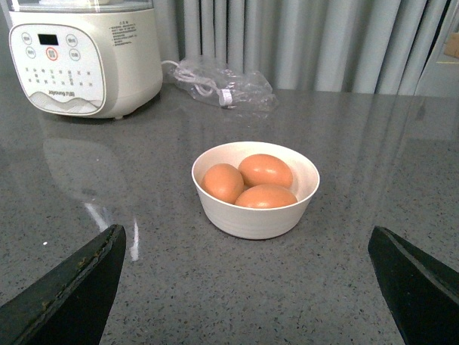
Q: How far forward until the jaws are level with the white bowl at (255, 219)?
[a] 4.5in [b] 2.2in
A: a
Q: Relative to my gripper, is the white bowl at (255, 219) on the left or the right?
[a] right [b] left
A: a
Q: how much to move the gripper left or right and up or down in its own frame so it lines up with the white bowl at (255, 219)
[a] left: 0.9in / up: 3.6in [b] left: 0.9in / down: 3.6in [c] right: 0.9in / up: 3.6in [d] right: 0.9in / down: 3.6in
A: d
